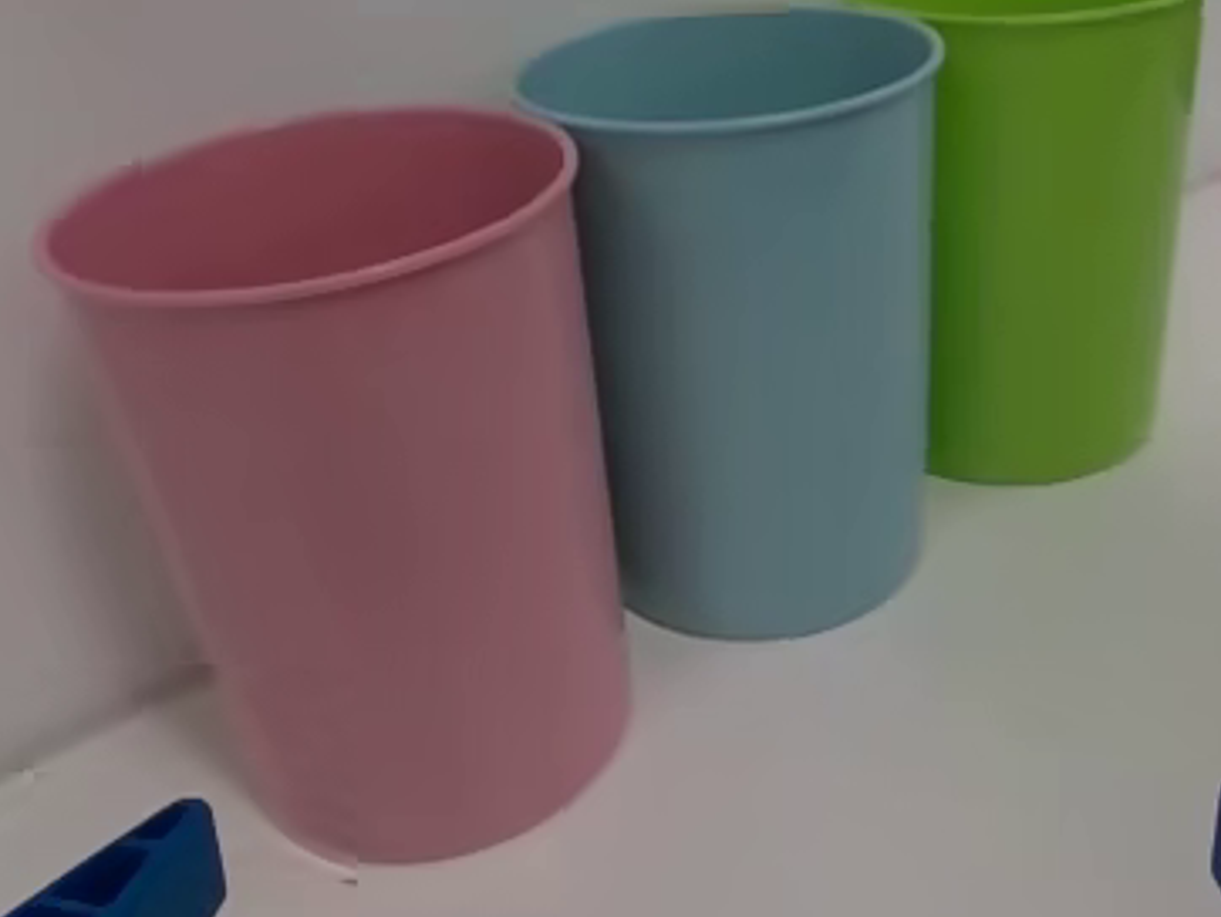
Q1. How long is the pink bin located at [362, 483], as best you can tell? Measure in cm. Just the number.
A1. 26.6

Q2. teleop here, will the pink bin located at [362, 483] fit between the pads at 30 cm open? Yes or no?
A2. yes

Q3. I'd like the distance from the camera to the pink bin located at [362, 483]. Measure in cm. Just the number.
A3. 38.2

